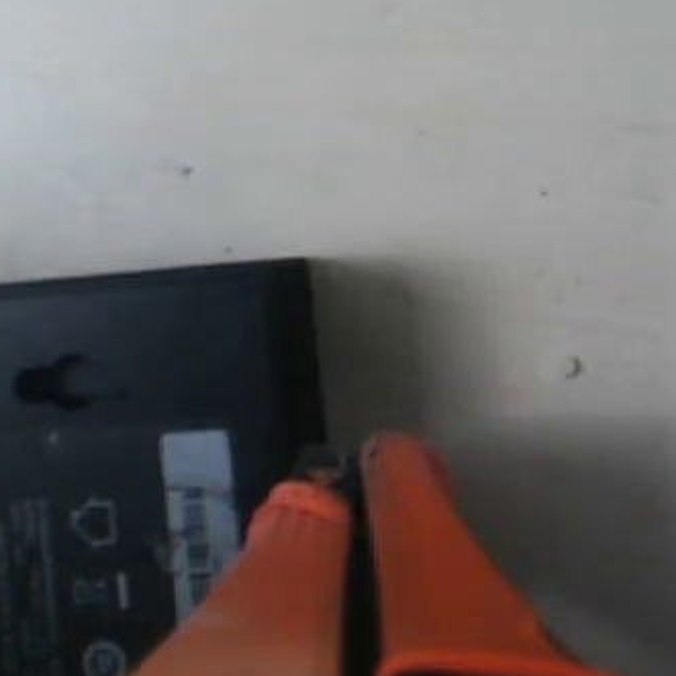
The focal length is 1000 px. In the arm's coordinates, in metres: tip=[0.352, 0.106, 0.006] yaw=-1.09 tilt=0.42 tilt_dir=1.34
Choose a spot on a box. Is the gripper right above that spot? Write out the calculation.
Box: at (103, 474)
Going straight down, the gripper lands at: (414, 458)
Offset right in the picture ≈ -0.032 m
Offset up in the picture ≈ 0.002 m
Picture right, in the arm's axes = (cos(yaw), sin(yaw)) = (cos(-1.09), sin(-1.09)) = (0.462, -0.887)
Picture up, in the arm's axes = (-sin(yaw), cos(yaw)) = (0.887, 0.462)
Move = offset right × picture right + offset up × picture up = -0.032 × (0.462, -0.887) + 0.002 × (0.887, 0.462) = (-0.013, 0.029) m
Target = tip + move = (0.352, 0.106) + (-0.013, 0.029) = (0.339, 0.135) m
Length of the move = √((-0.013)² + 0.029²) = 0.032 m
Lined up (within 0.02 m)? 0.032 ≥ 0.02, so no
